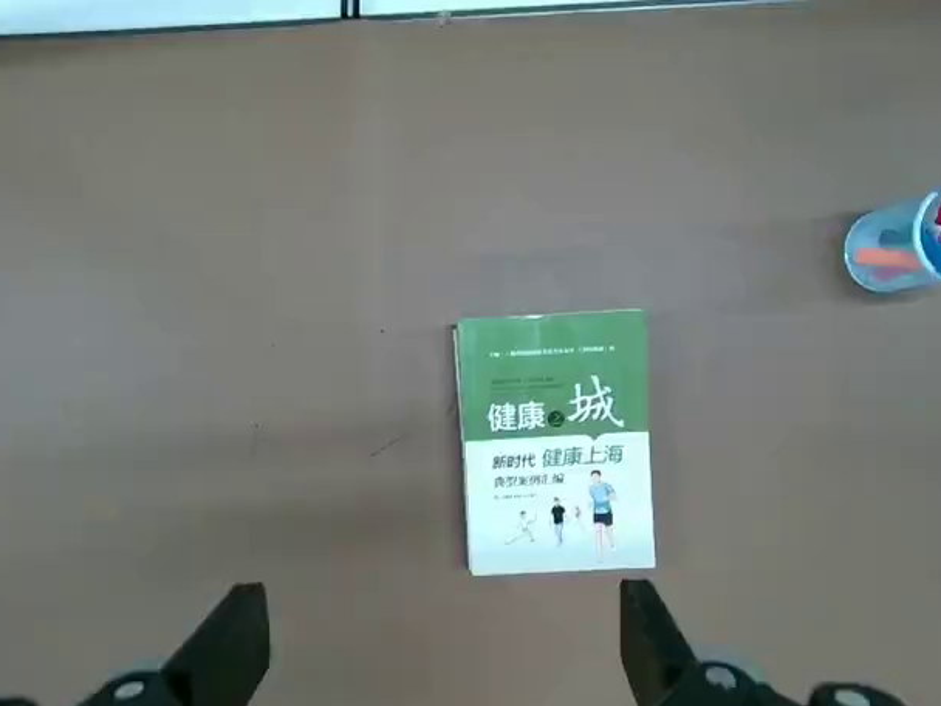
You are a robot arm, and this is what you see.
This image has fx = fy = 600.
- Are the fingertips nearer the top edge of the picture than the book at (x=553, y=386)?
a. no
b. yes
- a
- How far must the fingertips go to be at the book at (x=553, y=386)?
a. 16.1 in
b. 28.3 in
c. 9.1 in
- a
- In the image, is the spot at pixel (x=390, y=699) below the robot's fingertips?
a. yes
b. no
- a
